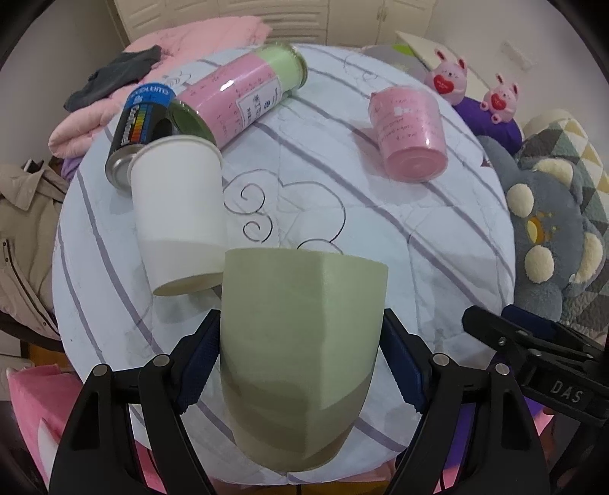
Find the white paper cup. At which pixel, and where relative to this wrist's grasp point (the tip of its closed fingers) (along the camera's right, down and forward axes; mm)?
[179,213], offset (-64, -54, -18)

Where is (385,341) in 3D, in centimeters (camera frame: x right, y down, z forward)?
(4.0, 4.2, 9.7)

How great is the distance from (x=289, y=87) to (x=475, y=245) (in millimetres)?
229

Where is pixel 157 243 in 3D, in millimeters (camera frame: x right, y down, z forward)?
(-75, -4, 109)

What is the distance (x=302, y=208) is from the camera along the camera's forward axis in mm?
174

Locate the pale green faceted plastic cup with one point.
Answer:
(301, 354)

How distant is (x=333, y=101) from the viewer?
0.218 metres

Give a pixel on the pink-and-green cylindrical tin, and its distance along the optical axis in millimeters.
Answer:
(240, 91), 157 millimeters

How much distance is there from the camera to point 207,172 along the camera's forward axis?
0.130 m

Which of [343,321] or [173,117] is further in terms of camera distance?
[173,117]

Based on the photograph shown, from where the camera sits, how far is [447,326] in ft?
0.465

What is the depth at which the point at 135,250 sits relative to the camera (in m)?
0.161

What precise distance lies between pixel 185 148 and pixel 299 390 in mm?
139

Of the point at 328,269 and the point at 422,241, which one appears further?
the point at 422,241

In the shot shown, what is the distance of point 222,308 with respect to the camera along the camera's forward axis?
3.74 inches

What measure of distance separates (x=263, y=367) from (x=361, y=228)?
12.3cm

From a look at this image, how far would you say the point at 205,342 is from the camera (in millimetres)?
85

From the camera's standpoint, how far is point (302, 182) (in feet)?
0.597

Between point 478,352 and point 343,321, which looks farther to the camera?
point 478,352

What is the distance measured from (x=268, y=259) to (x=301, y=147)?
0.150m

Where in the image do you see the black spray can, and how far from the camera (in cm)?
(139, 130), 13.9 cm
